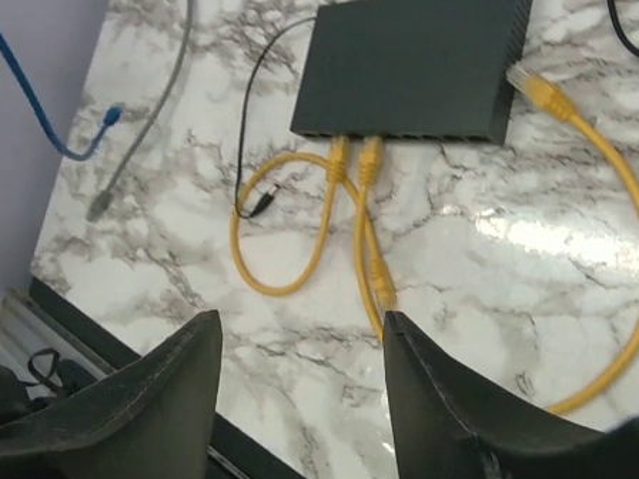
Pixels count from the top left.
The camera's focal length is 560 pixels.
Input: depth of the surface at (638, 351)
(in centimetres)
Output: ~27.5 cm
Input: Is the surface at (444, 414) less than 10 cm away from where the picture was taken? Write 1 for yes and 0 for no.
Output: 1
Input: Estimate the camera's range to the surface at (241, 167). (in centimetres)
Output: ~48.7 cm
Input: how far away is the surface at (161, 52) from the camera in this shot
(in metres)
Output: ~0.603 m
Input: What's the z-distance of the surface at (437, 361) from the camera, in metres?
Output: ~0.104 m
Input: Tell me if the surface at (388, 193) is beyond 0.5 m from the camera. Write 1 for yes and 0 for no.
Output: 0
